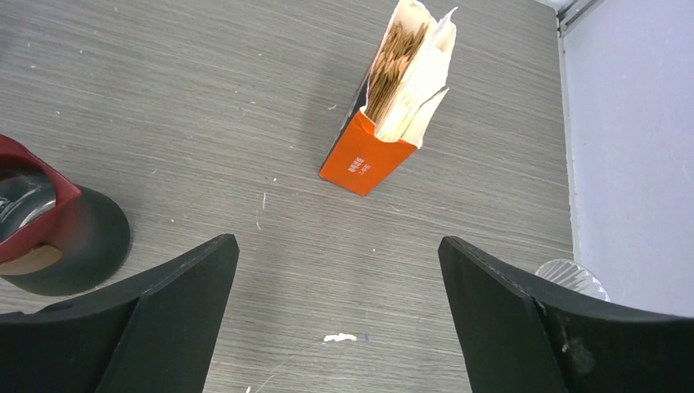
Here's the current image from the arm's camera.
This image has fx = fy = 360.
In this picture, how far from the camera is the spot at pixel <402, 140>?
Around 25.8 cm
Estimate depth: the spot at pixel <403, 121>.
Around 27.1 cm
Please report the distance between the lens and the orange box at <360, 155>.
Around 29.6 cm
Camera distance of the spot at pixel <240, 285>?
Around 32.3 cm
What's the depth to the spot at pixel <682, 153>?
Around 39.7 cm
